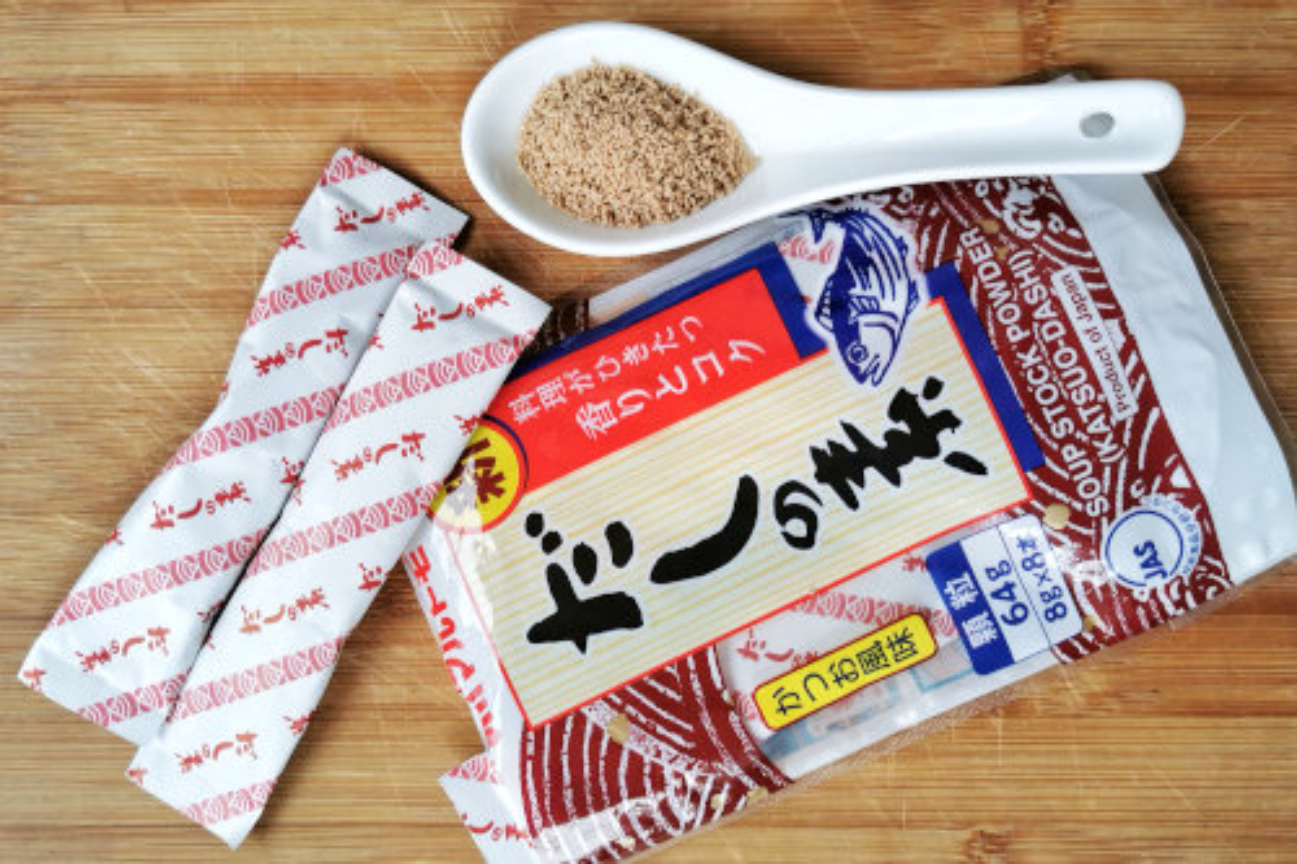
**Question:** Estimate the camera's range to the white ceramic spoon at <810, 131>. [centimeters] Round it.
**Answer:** 24 centimeters.

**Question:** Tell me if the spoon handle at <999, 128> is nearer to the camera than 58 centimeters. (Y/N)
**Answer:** Y.

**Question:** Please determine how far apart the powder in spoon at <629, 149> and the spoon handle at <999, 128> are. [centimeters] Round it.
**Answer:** 7 centimeters.

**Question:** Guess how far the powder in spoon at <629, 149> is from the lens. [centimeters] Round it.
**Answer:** 23 centimeters.

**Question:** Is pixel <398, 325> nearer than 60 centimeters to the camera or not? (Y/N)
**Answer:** Y.

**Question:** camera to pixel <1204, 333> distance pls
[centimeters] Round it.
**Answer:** 23 centimeters.

